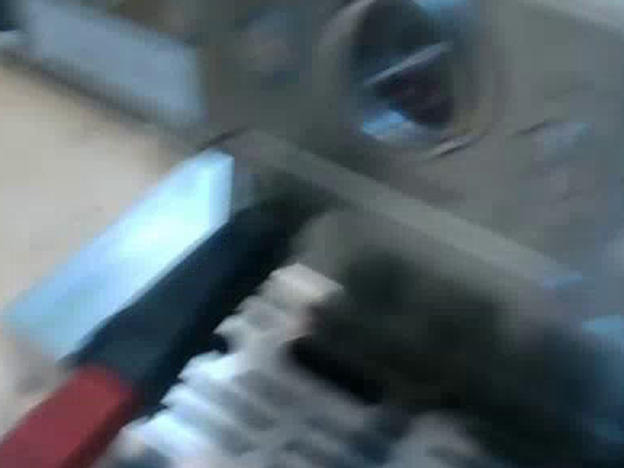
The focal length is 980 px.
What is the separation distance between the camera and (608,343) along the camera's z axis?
256 millimetres

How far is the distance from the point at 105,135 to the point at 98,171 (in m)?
0.04

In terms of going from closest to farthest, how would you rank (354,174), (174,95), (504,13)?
(504,13) < (354,174) < (174,95)

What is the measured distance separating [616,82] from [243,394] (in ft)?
0.91

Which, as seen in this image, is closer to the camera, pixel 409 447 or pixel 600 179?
pixel 600 179

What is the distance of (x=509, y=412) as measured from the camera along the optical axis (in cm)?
44.3

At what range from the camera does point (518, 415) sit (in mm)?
442

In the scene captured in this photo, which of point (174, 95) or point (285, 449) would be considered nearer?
point (174, 95)

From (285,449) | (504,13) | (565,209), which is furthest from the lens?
(285,449)

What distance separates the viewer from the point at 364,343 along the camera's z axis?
1.543 feet

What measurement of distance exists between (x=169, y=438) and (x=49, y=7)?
0.674 feet

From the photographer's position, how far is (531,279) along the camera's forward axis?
0.842 ft

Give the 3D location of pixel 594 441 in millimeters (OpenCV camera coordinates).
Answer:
(124, 91, 432)

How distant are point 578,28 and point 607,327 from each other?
0.08m

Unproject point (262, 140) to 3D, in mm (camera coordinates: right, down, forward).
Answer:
(-14, -27, 287)

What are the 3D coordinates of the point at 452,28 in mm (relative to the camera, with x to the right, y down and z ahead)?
(32, -47, 228)

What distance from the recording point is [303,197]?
29.1 centimetres

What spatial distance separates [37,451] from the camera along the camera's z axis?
10.50 inches

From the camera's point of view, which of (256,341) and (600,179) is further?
(256,341)

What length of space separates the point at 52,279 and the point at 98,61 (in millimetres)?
224

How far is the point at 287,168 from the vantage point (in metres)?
0.29

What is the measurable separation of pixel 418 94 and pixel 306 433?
229mm

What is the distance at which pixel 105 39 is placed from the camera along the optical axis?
30.2cm
